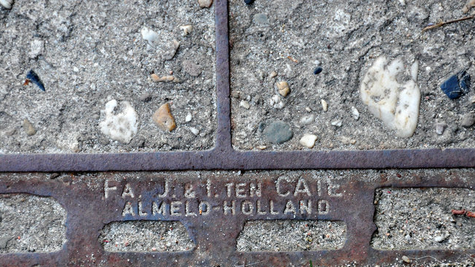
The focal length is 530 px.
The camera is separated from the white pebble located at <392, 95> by 28.8 cm.
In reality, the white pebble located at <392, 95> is 3.0 cm wide.
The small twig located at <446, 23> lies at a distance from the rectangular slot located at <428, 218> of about 10.8 cm.
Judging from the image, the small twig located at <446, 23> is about 3.0 cm long.
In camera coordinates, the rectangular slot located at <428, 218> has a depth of 28.8 cm.
